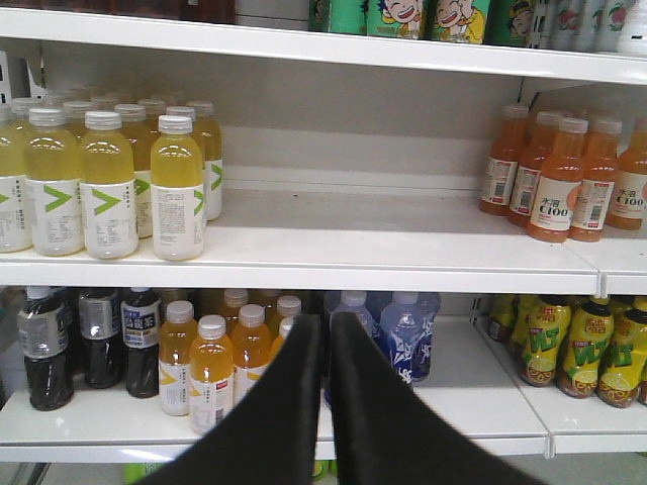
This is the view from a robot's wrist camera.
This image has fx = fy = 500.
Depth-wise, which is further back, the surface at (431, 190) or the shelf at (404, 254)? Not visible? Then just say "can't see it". The surface at (431, 190).
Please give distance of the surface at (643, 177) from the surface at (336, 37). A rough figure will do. Roughly 62 cm.
